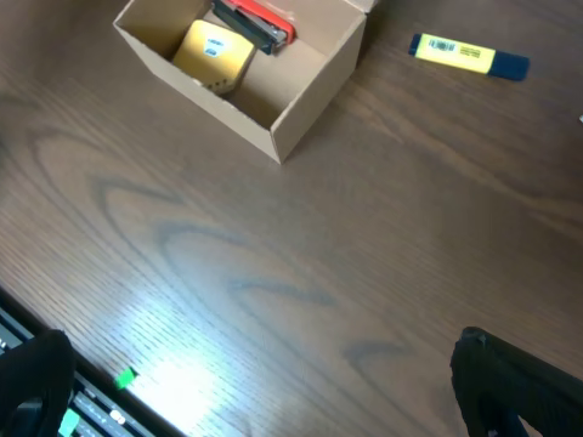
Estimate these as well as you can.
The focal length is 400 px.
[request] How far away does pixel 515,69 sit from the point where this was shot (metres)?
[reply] Somewhere near 0.415 metres.
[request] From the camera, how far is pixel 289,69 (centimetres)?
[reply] The camera is 44.2 centimetres from pixel 289,69.
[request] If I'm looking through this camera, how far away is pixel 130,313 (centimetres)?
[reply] About 41.5 centimetres from the camera.
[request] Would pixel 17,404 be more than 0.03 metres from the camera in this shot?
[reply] Yes
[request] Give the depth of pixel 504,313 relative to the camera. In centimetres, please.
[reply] Roughly 39.7 centimetres from the viewpoint.
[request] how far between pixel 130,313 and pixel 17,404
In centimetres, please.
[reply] Just about 37.1 centimetres.
